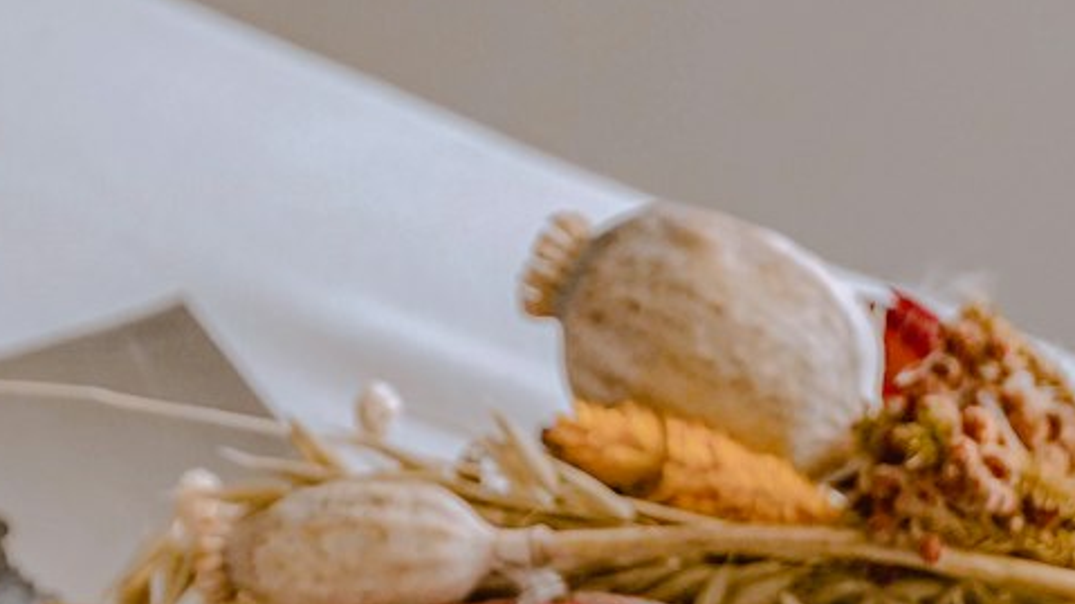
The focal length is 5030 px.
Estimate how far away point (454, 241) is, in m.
1.038
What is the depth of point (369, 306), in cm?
99.2
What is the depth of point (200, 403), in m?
0.911
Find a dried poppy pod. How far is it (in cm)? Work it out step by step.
Location: (708, 326)
Edge pixels: (533, 257), (871, 391)
Size in the image = sqrt((871 - 533)^2 + (391 - 257)^2) = 364 px
Physical size ≈ 5.8 cm
Distance = focal length * physical size / size in the image = 5030 * 5.8 / 364 = 80.1 cm
